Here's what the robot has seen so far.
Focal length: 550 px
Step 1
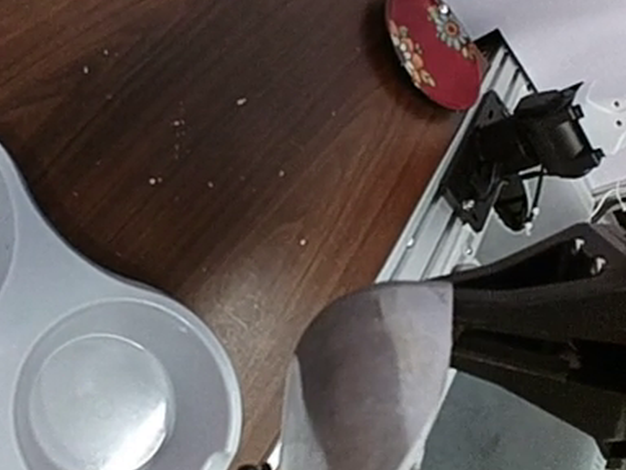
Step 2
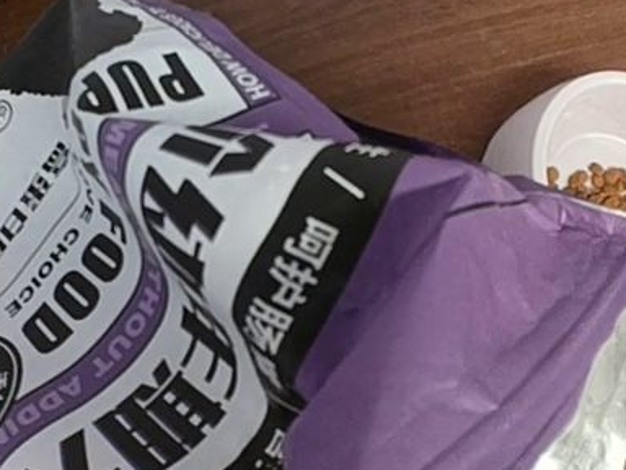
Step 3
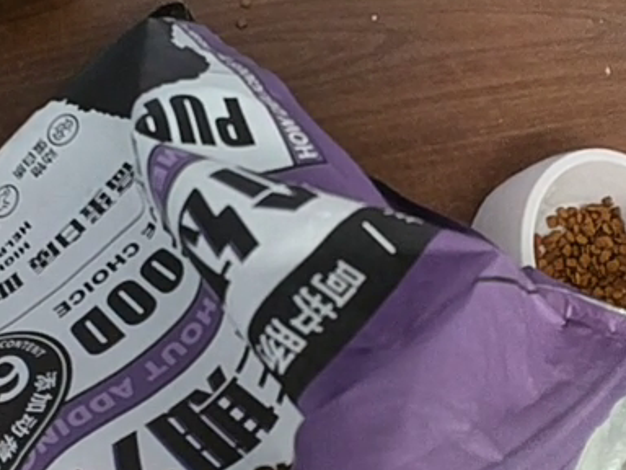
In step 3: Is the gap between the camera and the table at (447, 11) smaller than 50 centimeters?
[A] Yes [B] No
[A]
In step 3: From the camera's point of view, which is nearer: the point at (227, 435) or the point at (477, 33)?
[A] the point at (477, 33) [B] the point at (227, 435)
[B]
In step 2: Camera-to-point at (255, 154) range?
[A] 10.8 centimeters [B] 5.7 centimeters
[A]
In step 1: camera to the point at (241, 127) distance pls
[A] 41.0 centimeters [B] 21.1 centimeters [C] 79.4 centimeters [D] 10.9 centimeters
[A]
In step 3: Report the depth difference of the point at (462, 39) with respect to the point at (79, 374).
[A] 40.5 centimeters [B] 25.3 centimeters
[B]
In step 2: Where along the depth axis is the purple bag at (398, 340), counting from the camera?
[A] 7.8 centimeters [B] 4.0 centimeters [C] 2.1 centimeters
[A]
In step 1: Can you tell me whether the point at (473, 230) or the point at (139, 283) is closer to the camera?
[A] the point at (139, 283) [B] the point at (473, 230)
[A]
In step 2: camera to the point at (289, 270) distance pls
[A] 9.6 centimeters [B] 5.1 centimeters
[A]
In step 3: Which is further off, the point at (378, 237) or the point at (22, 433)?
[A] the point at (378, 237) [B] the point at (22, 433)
[B]
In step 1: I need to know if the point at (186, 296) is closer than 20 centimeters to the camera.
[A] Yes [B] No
[B]
